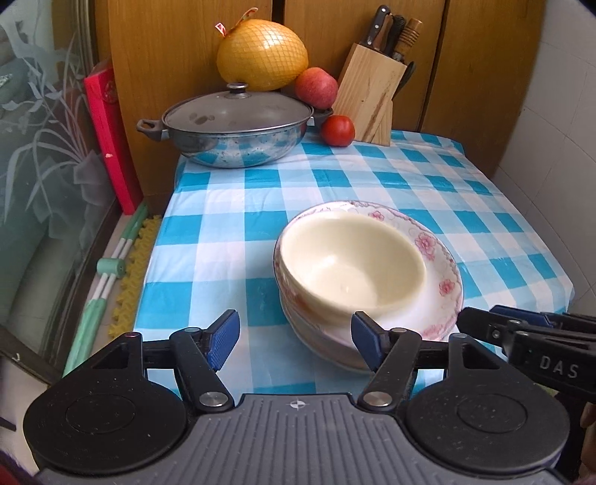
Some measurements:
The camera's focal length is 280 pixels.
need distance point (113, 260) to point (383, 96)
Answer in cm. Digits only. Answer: 76.4
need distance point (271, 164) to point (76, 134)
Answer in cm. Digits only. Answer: 58.1
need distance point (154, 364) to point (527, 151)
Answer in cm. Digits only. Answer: 100.0
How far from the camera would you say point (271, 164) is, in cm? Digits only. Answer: 45.9
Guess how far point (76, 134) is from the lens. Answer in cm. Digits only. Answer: 52.3
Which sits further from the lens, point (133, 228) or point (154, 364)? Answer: point (133, 228)
